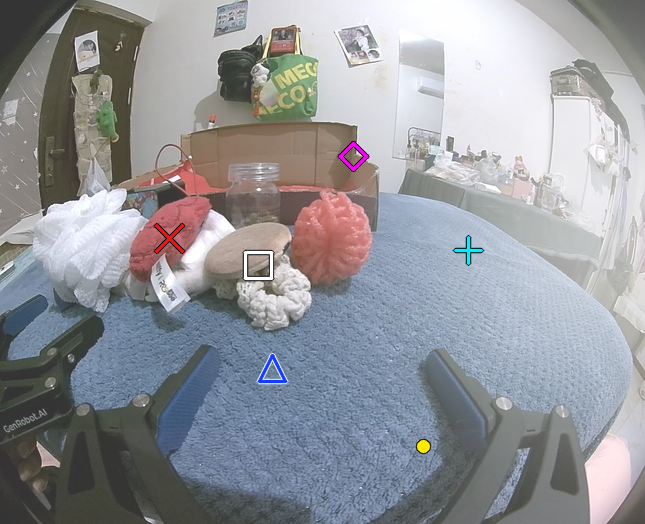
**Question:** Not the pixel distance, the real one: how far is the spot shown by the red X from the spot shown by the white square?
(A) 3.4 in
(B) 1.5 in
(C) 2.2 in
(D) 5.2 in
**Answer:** C

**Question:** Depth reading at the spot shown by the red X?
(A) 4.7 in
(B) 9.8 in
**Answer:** A

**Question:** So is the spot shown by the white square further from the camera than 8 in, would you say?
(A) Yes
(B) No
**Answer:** B

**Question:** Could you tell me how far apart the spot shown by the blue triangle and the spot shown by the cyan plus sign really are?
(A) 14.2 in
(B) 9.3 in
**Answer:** B

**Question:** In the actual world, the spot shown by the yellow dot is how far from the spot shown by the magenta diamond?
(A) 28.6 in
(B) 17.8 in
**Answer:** B

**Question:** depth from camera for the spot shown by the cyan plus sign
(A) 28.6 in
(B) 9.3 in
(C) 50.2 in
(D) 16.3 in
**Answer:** B

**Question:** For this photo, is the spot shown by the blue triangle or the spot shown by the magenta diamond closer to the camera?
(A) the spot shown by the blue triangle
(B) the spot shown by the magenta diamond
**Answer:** A

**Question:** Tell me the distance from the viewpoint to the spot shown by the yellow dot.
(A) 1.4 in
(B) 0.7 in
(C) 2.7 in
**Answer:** C

